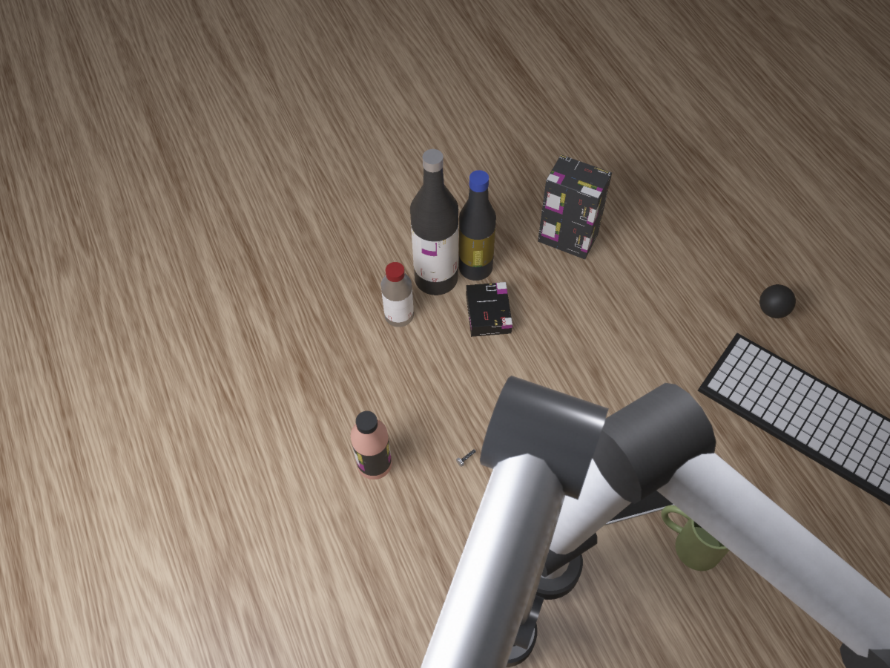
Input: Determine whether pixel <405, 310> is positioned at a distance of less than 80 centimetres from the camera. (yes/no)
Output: No.
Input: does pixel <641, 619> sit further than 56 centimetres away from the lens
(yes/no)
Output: Yes.
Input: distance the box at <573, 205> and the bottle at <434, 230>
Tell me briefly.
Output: About 25 centimetres.
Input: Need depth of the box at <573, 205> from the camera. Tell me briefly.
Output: Estimated at 143 centimetres.
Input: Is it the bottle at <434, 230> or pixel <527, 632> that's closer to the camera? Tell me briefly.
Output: That would be pixel <527, 632>.
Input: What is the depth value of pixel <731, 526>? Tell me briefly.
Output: 73 centimetres or so.
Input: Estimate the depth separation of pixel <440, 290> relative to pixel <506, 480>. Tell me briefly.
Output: It's 90 centimetres farther away.
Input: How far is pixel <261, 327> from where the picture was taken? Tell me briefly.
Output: About 146 centimetres.
